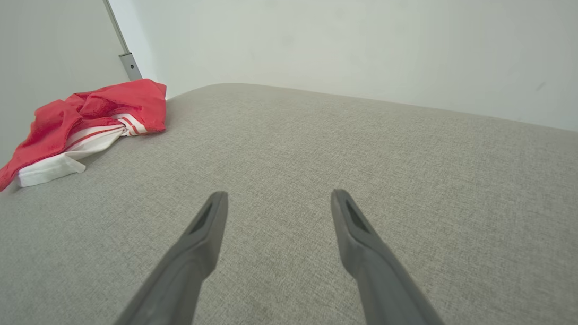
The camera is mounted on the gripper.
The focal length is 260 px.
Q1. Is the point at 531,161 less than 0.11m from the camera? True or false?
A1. false

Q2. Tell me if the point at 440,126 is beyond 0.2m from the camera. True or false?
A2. true

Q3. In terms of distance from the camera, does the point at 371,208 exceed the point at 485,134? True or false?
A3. false

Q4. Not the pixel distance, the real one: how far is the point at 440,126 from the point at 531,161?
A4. 0.09m

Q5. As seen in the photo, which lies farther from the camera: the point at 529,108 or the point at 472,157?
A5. the point at 529,108

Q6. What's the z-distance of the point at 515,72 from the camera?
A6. 0.40m

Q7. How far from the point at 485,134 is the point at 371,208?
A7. 0.16m

